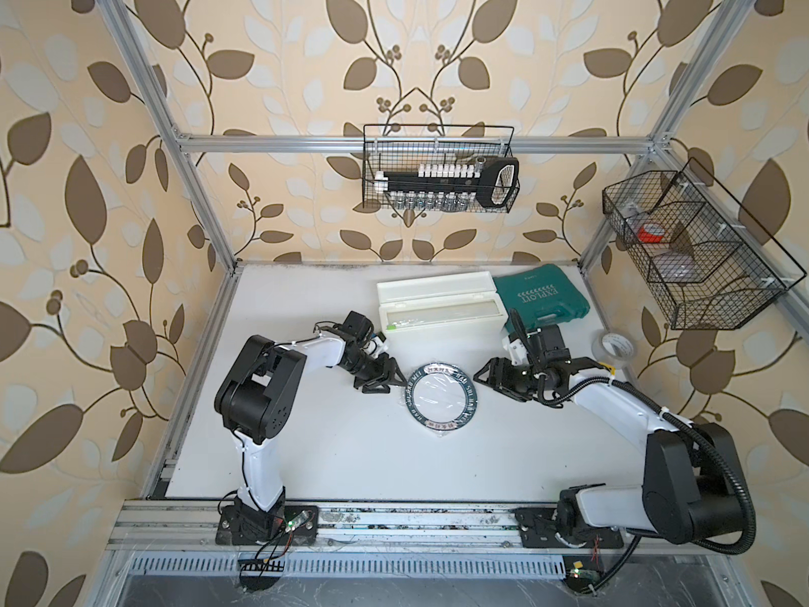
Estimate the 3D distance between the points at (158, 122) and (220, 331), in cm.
55.4
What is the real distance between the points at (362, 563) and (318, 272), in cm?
79.7
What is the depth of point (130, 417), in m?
0.803
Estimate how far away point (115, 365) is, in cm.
75.2
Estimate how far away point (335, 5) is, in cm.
73.9
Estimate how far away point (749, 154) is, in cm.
70.5
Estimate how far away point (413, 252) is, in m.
1.240
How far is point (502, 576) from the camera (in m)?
0.705
